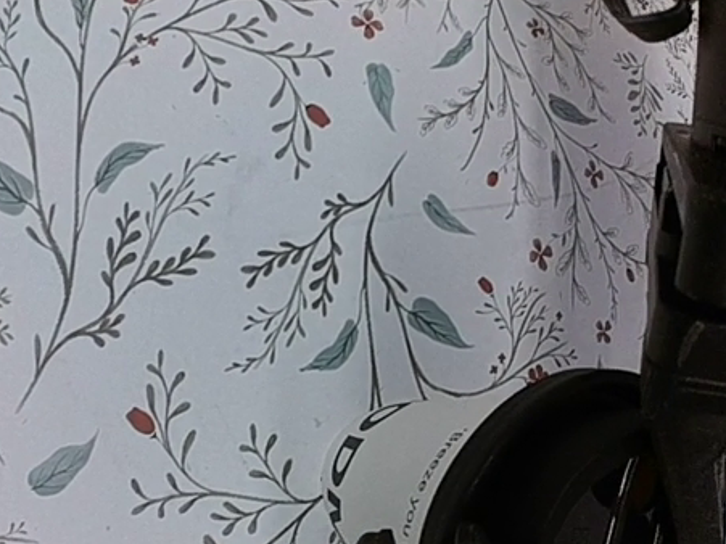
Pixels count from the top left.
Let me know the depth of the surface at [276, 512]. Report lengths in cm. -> Its depth is about 18.3 centimeters.
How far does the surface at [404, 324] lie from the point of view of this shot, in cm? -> 21.2 centimeters, roughly.
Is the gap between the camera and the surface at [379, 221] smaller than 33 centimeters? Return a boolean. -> true
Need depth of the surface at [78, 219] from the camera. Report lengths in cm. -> The surface at [78, 219] sits about 17.1 centimeters away.
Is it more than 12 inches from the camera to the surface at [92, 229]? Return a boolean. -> false
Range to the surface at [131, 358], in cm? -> Approximately 17.3 centimeters.
